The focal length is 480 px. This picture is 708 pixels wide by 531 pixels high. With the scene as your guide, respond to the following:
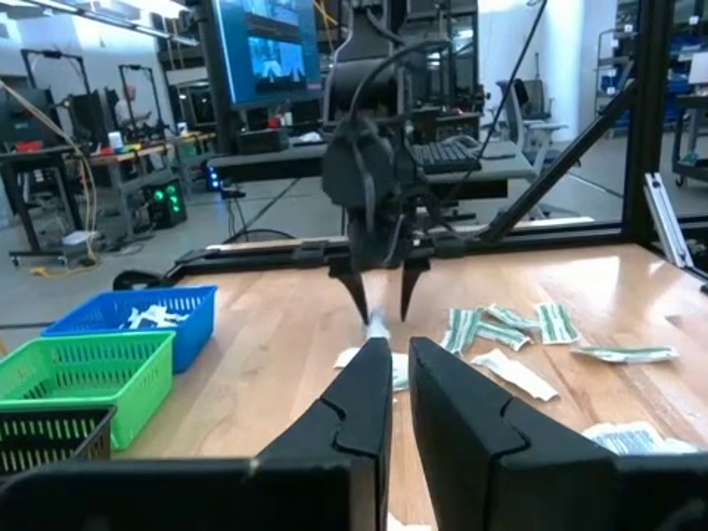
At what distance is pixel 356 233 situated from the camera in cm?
43.8

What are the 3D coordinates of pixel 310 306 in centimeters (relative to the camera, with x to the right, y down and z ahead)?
(-5.7, 5.3, 62.4)

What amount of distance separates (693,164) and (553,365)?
379.1 centimetres

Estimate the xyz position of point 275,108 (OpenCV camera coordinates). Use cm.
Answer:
(-21.3, -42.3, 128.8)

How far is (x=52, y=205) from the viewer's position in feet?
12.570

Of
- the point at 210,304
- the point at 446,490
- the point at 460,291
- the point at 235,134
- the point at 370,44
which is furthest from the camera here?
the point at 235,134

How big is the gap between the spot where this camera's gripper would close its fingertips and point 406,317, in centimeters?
45.6

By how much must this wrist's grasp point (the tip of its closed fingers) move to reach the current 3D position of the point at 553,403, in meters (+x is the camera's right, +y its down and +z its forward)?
(0.152, 0.091, 0.274)

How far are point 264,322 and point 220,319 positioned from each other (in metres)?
0.065

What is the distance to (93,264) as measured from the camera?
3.294 m

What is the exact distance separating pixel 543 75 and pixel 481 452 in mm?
4526

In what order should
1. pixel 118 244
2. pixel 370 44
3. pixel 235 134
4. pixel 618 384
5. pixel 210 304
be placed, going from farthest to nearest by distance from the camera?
1. pixel 118 244
2. pixel 235 134
3. pixel 210 304
4. pixel 370 44
5. pixel 618 384

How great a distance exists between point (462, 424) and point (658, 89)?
74.5cm

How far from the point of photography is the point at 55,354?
470 millimetres

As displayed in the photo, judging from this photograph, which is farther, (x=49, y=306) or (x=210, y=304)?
(x=49, y=306)

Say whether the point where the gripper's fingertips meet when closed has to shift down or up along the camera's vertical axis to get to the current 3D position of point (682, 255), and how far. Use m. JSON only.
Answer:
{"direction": "up", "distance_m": 0.033}

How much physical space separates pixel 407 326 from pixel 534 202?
0.328 metres

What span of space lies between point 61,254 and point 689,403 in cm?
388.8

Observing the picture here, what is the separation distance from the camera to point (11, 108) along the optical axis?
3.447 meters

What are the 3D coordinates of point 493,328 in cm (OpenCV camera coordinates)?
(14.7, 6.7, 50.7)

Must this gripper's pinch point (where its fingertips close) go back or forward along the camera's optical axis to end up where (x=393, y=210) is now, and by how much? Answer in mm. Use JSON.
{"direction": "forward", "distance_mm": 320}

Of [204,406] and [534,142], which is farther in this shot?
[534,142]

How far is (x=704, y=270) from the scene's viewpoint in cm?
64.9

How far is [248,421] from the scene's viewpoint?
39.9cm

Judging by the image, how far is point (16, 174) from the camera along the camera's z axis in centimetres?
352.0

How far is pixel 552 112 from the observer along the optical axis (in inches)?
158.80

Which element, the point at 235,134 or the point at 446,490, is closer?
the point at 446,490
